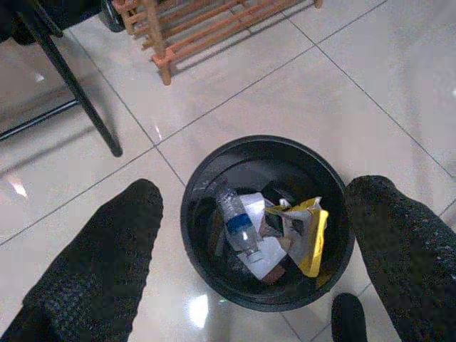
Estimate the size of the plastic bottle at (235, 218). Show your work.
Actual size ≈ 16.0 cm
Edge pixels: (219, 185), (256, 261)
Size in pixels = √((256 − 219)² + (261 − 185)²) = 85 px
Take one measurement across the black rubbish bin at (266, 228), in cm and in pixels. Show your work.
Actual size ≈ 24.9 cm
Edge pixels: (248, 137), (282, 310)
Size in pixels = √((282 − 248)² + (310 − 137)²) = 176 px
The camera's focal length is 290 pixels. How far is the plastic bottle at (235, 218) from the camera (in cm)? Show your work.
Depth = focal length × actual size / size in pixels = 290 × 16.0 / 85 = 54.6 cm
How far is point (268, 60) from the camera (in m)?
0.798
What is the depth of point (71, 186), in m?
0.658
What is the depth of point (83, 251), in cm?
6.5
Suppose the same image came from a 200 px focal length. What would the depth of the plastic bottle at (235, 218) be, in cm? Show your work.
Depth = focal length × actual size / size in pixels = 200 × 16.0 / 85 = 37.6 cm
